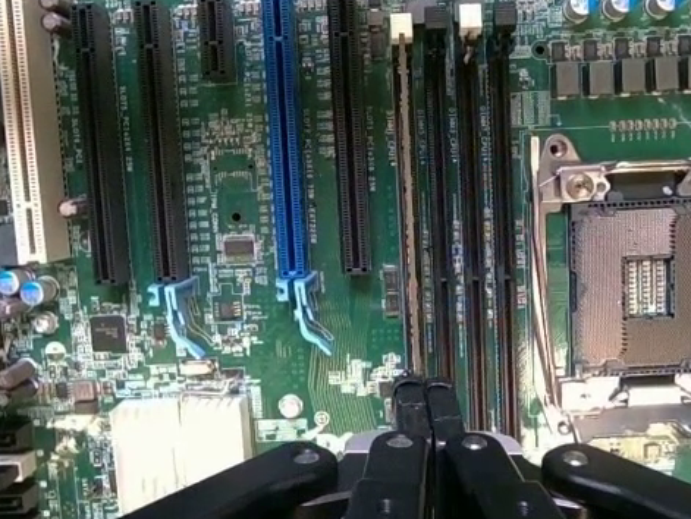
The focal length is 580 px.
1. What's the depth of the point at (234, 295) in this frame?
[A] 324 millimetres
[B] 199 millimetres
[B]
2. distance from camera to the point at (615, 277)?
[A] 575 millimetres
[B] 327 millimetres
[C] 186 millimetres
[C]
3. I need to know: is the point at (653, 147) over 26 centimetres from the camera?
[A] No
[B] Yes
[A]
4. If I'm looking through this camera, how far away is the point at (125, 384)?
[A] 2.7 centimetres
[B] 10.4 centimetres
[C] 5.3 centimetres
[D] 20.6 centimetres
[D]
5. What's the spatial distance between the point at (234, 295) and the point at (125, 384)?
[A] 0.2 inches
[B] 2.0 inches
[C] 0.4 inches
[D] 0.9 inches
[B]
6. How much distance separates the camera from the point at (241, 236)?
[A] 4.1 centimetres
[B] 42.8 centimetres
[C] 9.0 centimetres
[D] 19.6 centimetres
[D]
